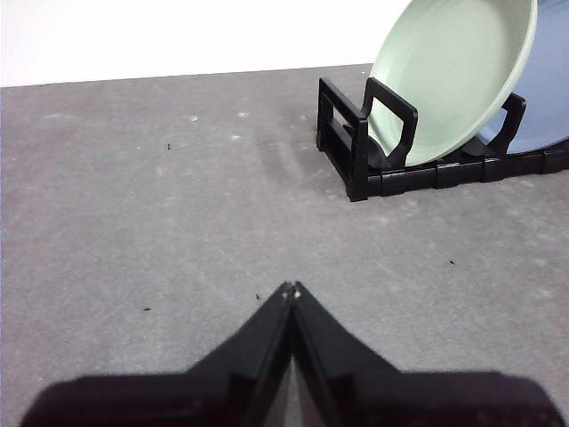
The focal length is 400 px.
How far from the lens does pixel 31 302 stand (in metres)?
0.268

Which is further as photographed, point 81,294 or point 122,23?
point 122,23

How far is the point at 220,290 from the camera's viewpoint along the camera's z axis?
0.908 feet

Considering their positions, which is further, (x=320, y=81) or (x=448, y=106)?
(x=320, y=81)

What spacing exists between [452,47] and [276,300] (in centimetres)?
36.2

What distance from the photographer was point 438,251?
0.309 meters

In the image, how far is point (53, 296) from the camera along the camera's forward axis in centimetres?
27.2

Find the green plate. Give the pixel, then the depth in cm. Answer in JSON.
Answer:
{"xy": [453, 80], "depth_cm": 37.3}

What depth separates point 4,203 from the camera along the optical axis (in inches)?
14.30

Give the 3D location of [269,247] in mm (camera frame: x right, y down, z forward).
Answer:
(-17, 26, 313)

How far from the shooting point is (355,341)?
9.1 cm

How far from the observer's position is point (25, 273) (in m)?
0.290

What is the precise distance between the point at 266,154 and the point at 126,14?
374 mm

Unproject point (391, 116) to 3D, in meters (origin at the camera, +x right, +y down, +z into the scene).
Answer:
(0.105, -0.101, 0.422)

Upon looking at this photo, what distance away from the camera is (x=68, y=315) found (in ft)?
0.851

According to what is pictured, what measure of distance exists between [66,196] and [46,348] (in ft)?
0.576

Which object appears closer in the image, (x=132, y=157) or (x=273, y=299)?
(x=273, y=299)

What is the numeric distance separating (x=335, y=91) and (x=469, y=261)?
0.653 ft
